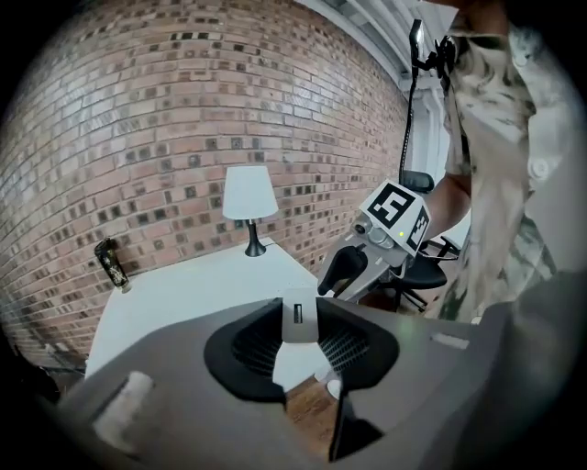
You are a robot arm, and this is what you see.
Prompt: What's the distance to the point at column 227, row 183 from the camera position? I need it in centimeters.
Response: 41.8 centimeters

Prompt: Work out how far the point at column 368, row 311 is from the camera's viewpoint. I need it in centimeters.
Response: 6.9 centimeters

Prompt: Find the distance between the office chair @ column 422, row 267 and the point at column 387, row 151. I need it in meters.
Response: 1.216 meters

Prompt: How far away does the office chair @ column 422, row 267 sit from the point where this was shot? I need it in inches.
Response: 31.8 inches

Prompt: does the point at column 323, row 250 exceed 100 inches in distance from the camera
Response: No

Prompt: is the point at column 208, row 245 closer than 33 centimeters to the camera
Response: No

